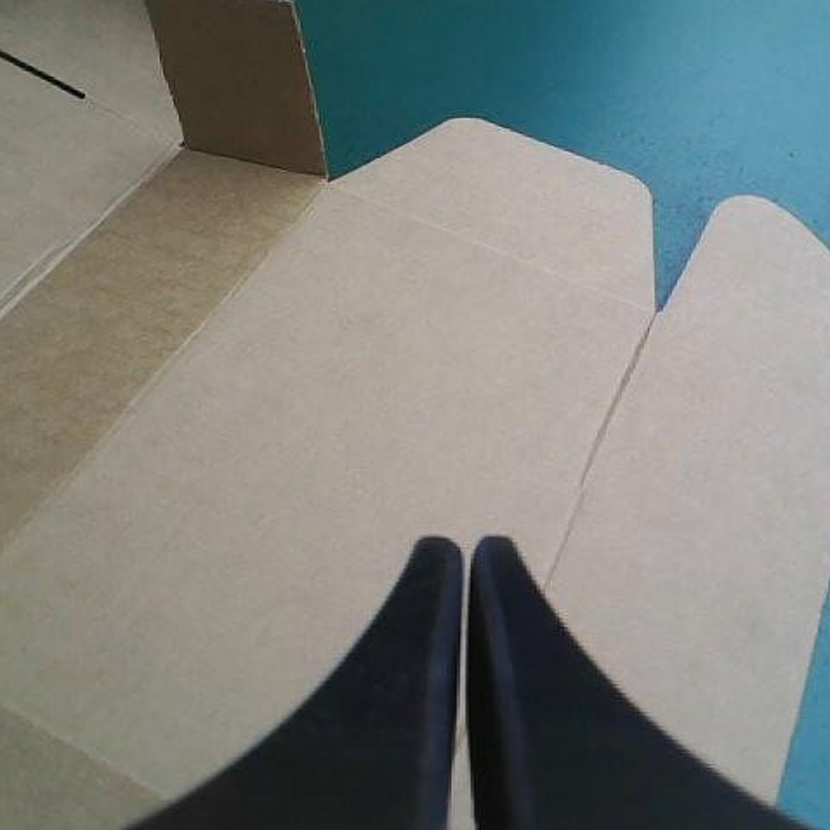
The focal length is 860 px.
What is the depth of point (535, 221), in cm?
44.5
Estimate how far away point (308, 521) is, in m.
0.330
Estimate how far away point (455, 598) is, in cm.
10.0
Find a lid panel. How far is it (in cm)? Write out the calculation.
Pixel: (372, 448)
Edge pixels: (99, 757), (534, 268)
Span in pixels = sqrt((534 - 99)**2 + (757 - 268)**2) = 654 px
Physical span ~ 27.1 cm
Distance = focal length * physical span / span in pixels = 860 * 27.1 / 654 = 35.6 cm
